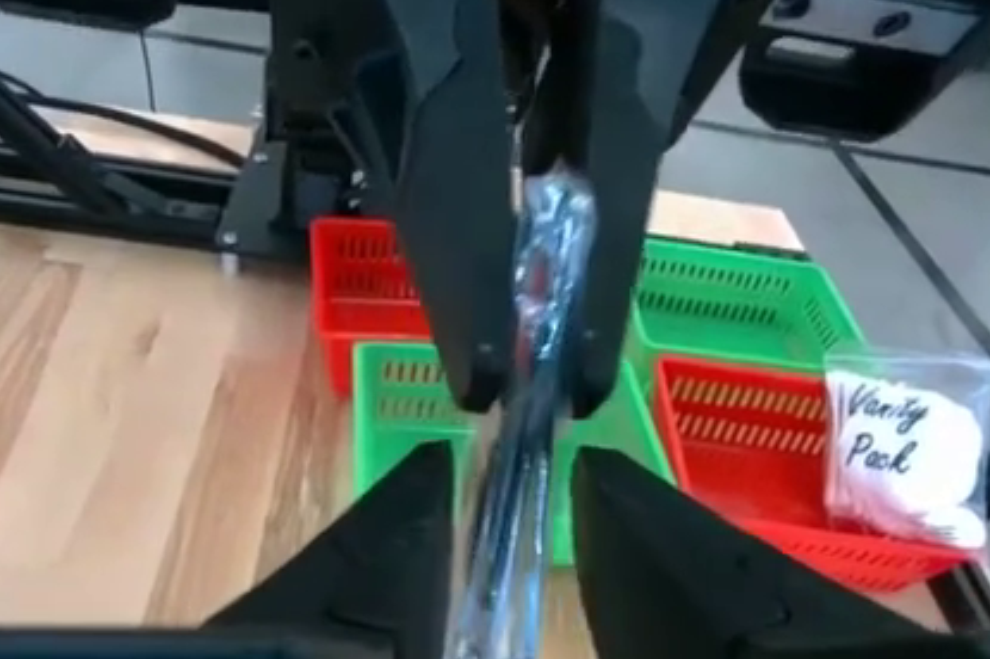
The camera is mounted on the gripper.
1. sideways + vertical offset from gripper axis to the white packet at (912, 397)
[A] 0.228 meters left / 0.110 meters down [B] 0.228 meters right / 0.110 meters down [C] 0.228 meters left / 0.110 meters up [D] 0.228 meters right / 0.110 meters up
[B] 0.228 meters right / 0.110 meters down
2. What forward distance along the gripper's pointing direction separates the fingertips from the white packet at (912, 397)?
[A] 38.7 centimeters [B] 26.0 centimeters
[B] 26.0 centimeters
